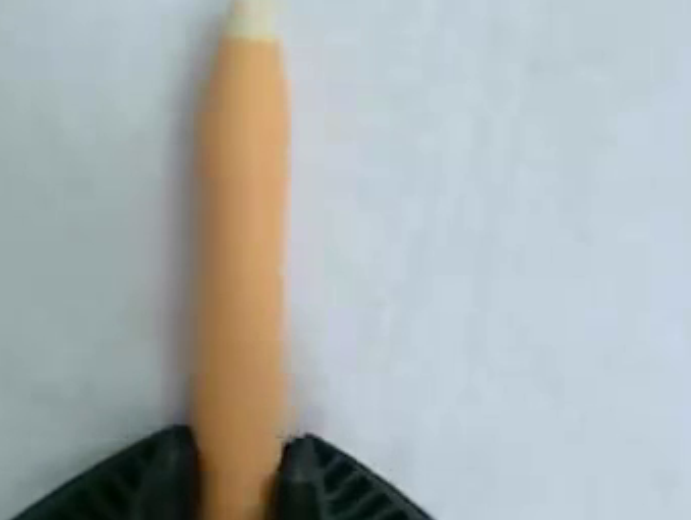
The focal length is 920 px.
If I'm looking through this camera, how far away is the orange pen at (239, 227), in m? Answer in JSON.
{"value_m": 0.118}
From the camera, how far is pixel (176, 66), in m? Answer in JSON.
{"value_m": 0.114}
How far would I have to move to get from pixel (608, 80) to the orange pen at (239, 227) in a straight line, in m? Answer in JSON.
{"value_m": 0.050}
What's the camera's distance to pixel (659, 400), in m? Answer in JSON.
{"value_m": 0.130}
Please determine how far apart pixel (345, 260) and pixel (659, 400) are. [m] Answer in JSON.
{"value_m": 0.048}
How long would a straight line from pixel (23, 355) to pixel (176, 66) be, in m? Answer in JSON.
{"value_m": 0.043}
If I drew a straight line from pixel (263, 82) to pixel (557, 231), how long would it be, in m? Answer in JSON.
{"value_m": 0.043}
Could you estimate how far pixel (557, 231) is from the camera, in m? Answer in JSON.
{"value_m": 0.125}
